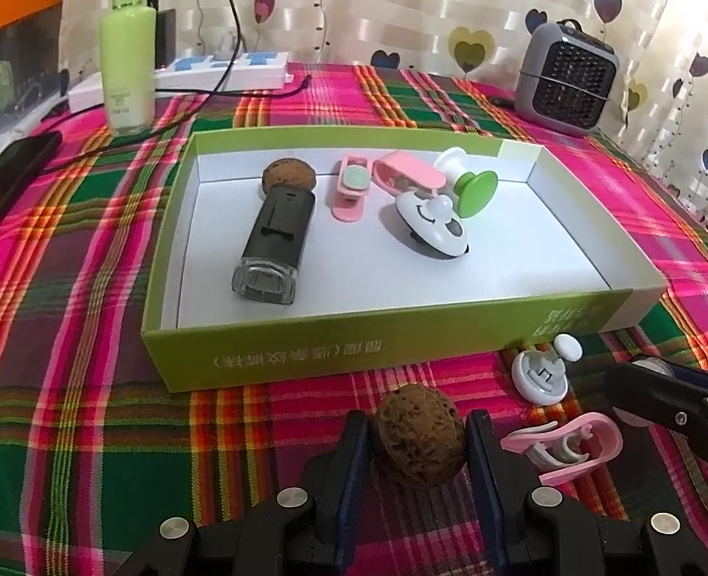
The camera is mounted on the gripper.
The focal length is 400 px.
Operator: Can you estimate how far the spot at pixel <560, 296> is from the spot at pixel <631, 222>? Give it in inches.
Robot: 8.3
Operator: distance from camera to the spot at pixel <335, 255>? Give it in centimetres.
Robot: 19.6
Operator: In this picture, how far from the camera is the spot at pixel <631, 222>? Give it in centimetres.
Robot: 27.7
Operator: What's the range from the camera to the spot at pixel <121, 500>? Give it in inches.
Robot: 4.1
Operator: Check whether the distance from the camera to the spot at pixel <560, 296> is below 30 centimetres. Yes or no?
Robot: yes
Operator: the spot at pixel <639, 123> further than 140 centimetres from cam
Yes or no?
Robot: no
